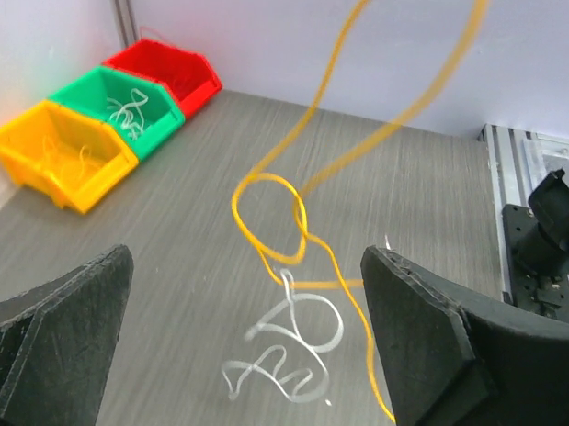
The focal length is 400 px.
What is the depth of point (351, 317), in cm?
48.2
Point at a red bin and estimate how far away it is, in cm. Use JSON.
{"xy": [178, 68], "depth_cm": 76.4}
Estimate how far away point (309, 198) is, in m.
0.61
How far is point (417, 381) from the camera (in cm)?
10.5
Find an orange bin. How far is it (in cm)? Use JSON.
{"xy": [62, 151], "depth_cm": 65.7}
